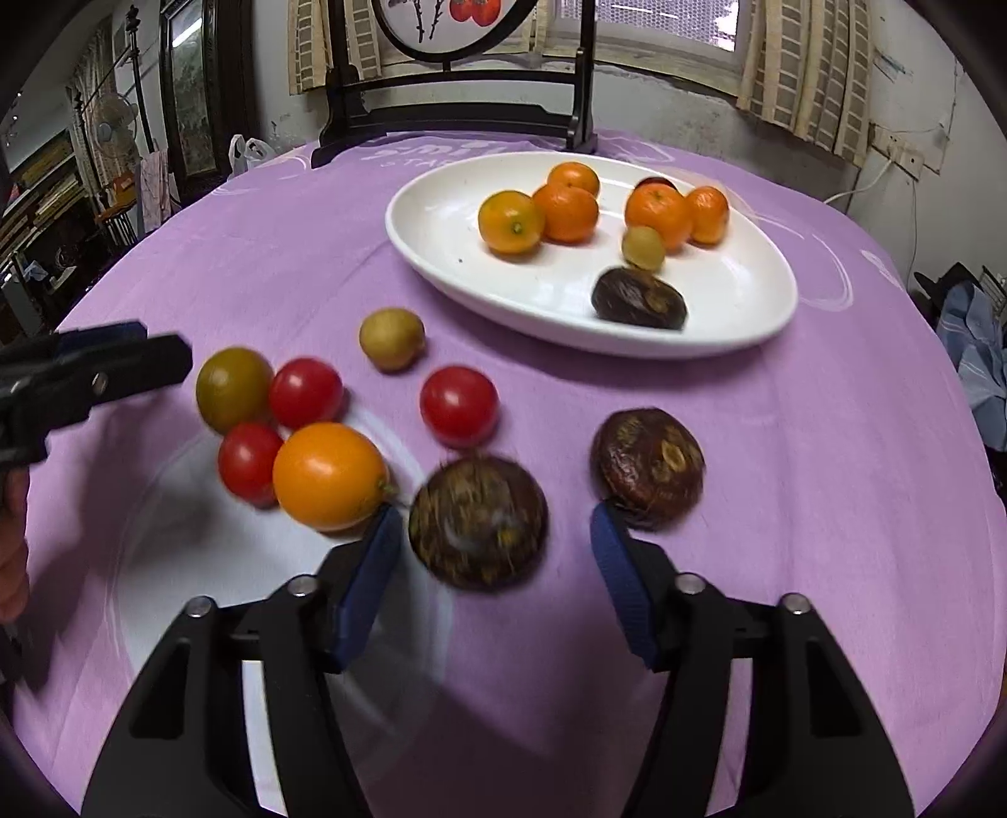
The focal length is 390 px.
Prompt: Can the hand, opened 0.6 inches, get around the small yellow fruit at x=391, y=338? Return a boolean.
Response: False

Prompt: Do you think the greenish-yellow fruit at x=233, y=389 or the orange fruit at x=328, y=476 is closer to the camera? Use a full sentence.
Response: Of the greenish-yellow fruit at x=233, y=389 and the orange fruit at x=328, y=476, the lower depth value goes to the orange fruit.

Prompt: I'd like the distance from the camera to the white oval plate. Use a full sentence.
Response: Measured from the camera, the white oval plate is 8.3 inches away.

